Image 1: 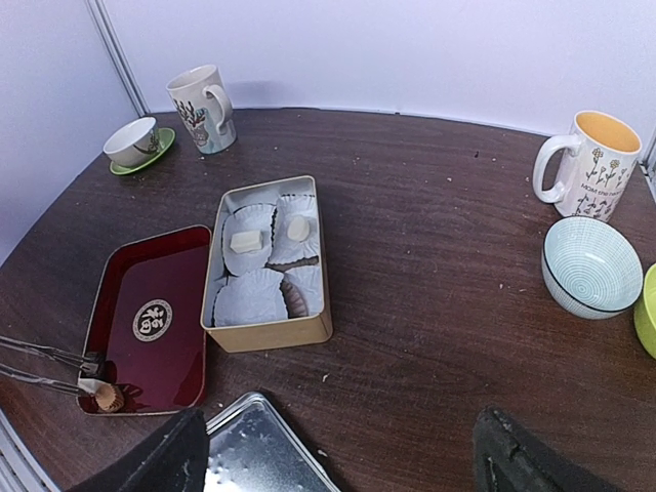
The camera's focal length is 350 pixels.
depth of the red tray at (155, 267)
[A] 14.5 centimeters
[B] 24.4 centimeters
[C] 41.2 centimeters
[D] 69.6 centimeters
C
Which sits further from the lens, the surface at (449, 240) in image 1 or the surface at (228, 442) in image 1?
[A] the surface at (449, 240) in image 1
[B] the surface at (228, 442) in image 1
A
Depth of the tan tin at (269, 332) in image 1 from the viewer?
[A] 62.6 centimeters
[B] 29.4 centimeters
B
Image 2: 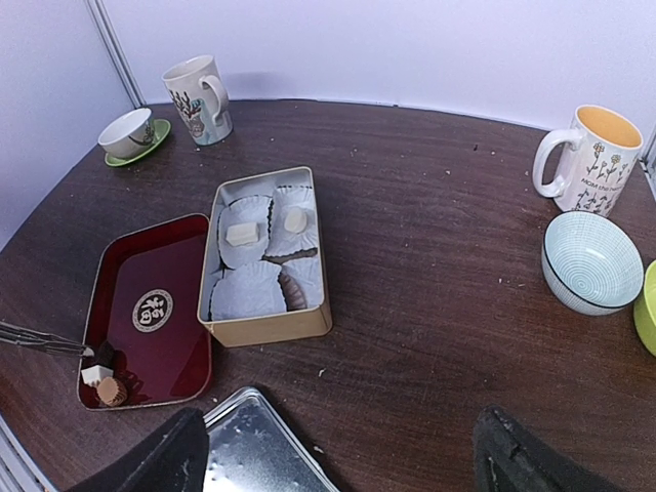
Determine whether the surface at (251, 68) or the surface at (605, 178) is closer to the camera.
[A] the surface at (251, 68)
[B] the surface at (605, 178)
B
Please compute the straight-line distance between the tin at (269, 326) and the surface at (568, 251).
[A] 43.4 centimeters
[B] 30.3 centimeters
B
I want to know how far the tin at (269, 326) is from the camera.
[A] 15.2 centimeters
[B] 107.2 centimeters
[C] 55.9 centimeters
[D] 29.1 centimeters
D
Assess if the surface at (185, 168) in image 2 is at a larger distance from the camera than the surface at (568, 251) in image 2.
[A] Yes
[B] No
A
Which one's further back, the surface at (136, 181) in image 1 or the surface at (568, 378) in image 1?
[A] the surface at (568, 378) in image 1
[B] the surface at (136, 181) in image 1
B
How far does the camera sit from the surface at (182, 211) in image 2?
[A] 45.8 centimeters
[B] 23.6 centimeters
A
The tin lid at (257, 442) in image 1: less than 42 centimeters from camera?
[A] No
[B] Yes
B
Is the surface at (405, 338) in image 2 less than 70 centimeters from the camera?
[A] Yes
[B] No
A
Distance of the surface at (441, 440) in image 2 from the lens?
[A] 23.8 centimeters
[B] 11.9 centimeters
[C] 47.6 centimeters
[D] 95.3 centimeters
A
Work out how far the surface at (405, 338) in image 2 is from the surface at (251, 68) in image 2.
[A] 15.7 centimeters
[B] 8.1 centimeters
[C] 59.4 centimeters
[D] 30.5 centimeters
C
